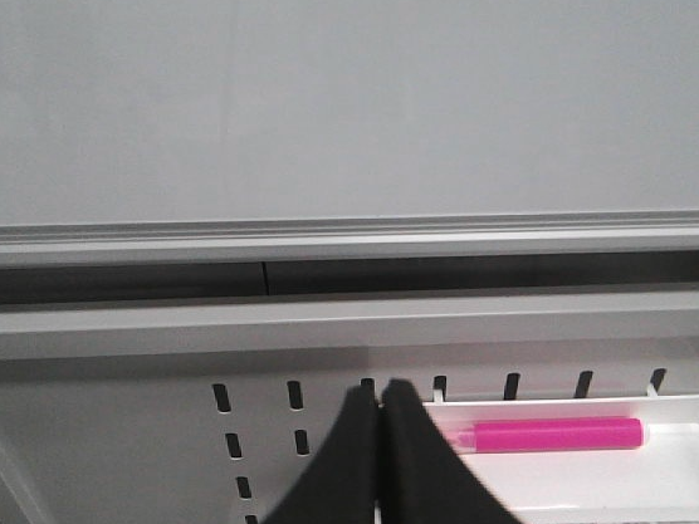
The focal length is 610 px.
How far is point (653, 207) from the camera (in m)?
0.272
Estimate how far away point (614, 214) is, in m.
0.273
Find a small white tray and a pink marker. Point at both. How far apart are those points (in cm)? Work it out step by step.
Small white tray: pixel (695, 470), depth: about 33.2 cm
Pink marker: pixel (572, 432), depth: about 34.4 cm
Difference in the image plane: about 6.4 cm
Depth difference = 34.4 - 33.2 = 1.2 cm
Total distance = sqrt(difference in the image plane^2 + depth difference^2) = sqrt(6.4^2 + 1.2^2) = 6.5 cm
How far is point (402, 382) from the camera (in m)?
0.114
